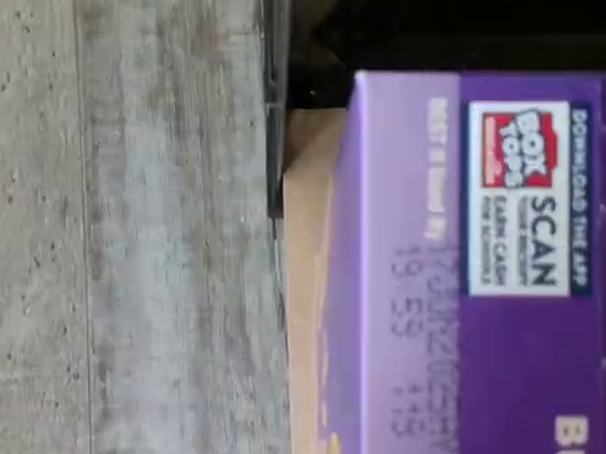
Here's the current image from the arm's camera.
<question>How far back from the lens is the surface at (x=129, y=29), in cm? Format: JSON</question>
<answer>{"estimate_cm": 38.8}</answer>
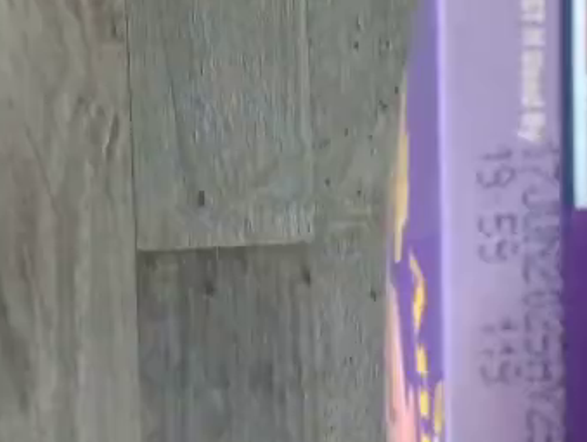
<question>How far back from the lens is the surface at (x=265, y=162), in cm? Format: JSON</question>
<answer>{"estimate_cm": 49.5}</answer>
